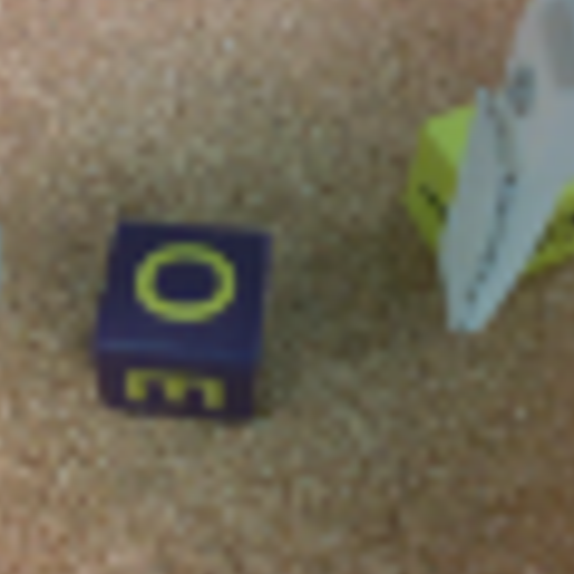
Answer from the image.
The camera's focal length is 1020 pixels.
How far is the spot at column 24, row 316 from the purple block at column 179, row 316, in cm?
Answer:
It comes to 5.4 centimetres.
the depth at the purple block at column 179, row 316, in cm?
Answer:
Somewhere near 21.5 centimetres.
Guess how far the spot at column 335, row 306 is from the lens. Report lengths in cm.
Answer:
Maybe 25.6 centimetres.
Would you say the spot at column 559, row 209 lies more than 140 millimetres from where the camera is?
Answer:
yes
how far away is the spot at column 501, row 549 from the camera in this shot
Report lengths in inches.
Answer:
I'd estimate 8.9 inches.
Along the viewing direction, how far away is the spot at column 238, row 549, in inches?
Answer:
8.8 inches from the camera.
